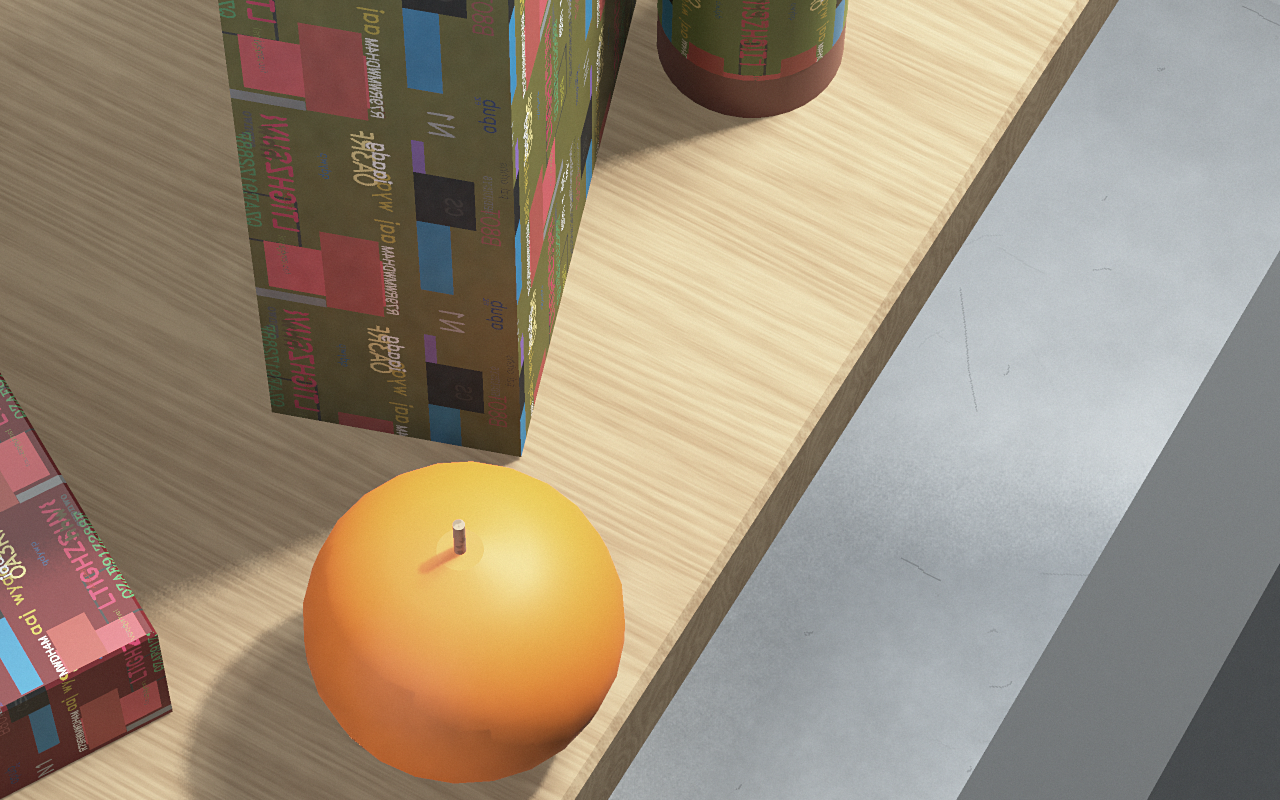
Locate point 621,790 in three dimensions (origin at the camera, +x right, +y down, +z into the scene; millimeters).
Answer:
(-7, 147, 1518)

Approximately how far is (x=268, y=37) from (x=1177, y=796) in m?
0.31

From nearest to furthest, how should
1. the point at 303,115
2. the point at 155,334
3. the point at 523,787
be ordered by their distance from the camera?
the point at 303,115 < the point at 523,787 < the point at 155,334

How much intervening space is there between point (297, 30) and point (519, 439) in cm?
14.5

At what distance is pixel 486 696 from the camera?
80.5 cm

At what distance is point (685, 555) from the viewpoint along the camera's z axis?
880 mm

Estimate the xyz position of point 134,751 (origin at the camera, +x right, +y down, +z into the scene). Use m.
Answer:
(-0.107, 0.075, 0.854)

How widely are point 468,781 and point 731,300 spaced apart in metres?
0.14

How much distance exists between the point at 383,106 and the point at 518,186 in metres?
0.04

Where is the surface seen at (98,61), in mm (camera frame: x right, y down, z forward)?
(-127, -80, 947)

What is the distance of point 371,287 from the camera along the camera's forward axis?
2.767 feet

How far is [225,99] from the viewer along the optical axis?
942 millimetres

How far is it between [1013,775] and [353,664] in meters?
0.34

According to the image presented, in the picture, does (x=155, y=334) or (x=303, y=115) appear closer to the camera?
(x=303, y=115)

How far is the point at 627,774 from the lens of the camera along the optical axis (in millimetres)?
1522

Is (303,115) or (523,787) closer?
(303,115)

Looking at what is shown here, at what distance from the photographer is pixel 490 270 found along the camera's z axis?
82.8cm

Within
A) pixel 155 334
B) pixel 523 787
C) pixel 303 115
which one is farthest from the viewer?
pixel 155 334

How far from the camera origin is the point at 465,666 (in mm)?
804

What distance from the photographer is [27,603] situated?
83.0 cm

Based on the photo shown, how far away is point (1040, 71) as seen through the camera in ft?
3.12

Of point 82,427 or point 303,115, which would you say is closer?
point 303,115
